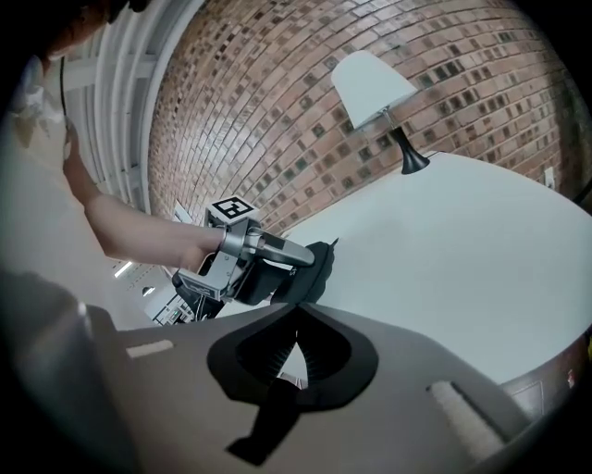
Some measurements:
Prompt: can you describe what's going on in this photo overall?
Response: a wide fisheye view shows a white table against a brick wall, with a lamp standing near the back edge. on the left, a person's arm reaches in beside a gripper device with a black and white square marker on top. the dark jaws of the camera's own gripper show at the bottom.

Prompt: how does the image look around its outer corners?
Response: dark and vignetted

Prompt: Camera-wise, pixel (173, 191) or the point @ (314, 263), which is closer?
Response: point @ (314, 263)

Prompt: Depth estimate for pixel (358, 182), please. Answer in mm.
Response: 523

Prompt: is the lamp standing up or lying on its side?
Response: it's standing upright.

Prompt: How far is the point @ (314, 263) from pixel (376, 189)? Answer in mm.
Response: 370

